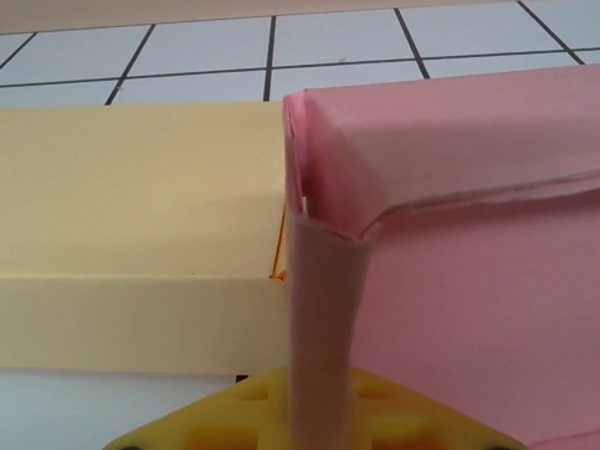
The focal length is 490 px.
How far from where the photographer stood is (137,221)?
15.5 centimetres

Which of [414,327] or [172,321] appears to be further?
[172,321]

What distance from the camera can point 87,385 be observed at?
0.161 m

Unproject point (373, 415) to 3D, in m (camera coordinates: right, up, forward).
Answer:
(0.011, -0.028, 0.072)

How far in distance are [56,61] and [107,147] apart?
220 millimetres

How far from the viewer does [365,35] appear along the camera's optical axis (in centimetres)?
35.7

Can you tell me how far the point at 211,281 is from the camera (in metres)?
0.135

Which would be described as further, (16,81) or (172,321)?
(16,81)

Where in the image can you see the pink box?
(534, 249)

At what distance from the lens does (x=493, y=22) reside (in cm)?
36.0

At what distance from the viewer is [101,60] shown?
35.6 cm

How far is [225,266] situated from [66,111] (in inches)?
4.97

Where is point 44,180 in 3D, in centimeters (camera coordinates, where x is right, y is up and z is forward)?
(-9.1, 1.6, 17.6)

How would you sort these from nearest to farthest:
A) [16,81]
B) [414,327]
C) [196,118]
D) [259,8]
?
[414,327] < [196,118] < [16,81] < [259,8]

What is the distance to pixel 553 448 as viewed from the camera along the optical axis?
5.25 inches

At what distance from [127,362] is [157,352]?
12 mm

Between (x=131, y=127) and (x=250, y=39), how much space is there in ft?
0.647

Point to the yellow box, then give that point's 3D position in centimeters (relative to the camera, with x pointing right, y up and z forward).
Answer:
[100, 225], at (-6.3, 0.0, 15.5)

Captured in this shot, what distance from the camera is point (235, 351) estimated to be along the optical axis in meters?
0.152
